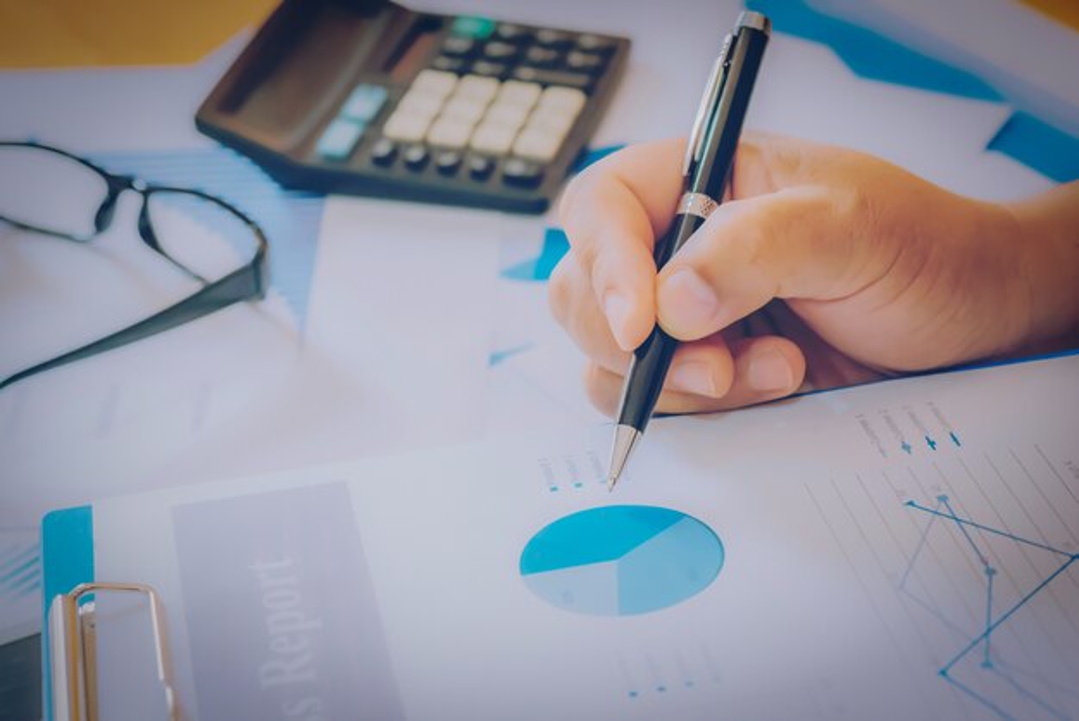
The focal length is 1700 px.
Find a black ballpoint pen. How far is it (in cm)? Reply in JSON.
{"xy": [693, 213], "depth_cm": 44.2}
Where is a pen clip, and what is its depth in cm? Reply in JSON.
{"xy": [707, 106], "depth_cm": 45.5}
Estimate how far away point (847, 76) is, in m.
0.564
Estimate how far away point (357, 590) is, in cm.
39.7
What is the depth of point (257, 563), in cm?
40.3
